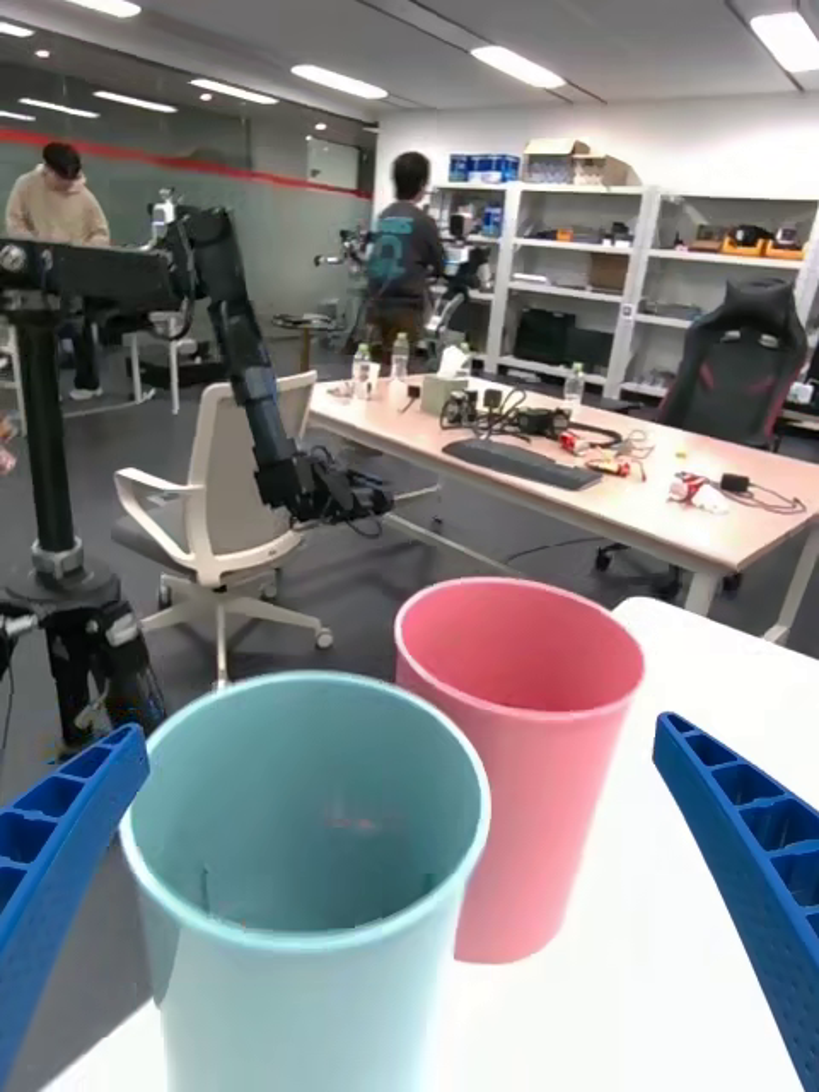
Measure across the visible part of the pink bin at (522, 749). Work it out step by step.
Actual size ≈ 22.4 cm
Opposite edges: (500, 579), (568, 894)
Size in the image = √((568 − 500)² + (894 − 579)²) = 322 px
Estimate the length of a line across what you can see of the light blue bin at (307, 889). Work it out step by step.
Actual size ≈ 13.0 cm
Opposite edges: (135, 882), (470, 882)
Size in the image = 470 − 135 = 335 px
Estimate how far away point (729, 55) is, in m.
5.036
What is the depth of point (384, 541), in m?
3.189
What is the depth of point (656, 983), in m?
0.457
